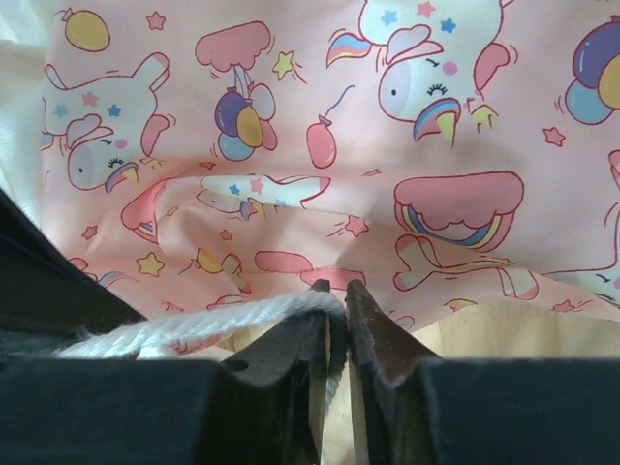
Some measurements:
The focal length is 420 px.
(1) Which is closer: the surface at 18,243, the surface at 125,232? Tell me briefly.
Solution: The surface at 18,243, it seems.
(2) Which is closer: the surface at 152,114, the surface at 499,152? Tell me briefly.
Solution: The surface at 499,152, it seems.
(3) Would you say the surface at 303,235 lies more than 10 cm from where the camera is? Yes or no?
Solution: Yes
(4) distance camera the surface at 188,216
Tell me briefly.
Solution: Close to 16.7 cm.
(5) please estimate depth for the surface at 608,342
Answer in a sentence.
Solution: It's 18.3 cm away.
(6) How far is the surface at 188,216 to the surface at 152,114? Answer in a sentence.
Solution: I get 4.0 cm.
